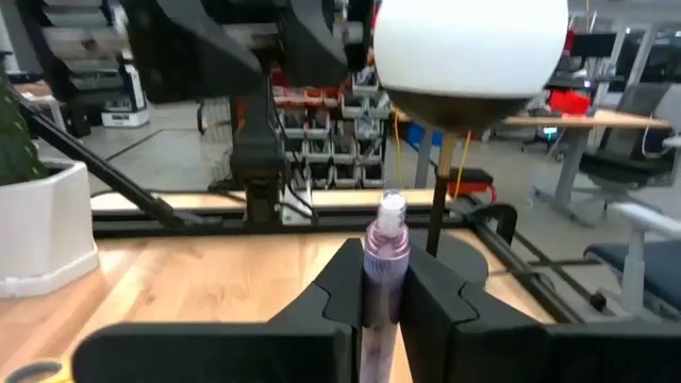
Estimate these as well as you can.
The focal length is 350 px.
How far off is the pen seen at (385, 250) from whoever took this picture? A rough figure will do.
8 cm

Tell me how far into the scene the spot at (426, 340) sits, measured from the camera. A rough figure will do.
7 cm

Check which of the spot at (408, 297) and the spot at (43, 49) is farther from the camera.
the spot at (43, 49)

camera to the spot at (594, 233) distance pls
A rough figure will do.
237 cm

